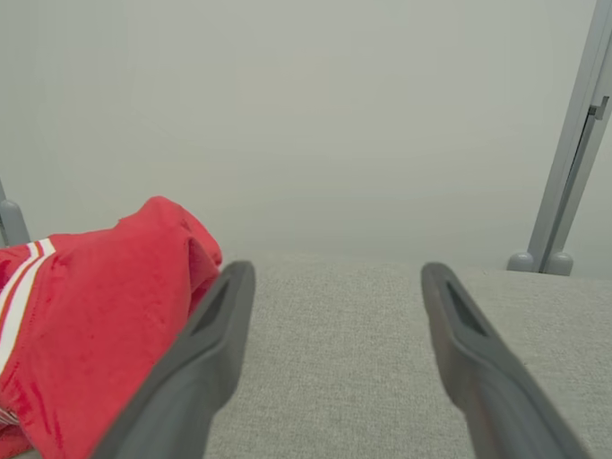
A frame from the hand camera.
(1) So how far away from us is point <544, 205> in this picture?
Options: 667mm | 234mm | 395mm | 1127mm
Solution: 667mm
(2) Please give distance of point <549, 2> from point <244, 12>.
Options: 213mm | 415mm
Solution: 415mm
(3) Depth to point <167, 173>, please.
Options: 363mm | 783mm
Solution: 783mm
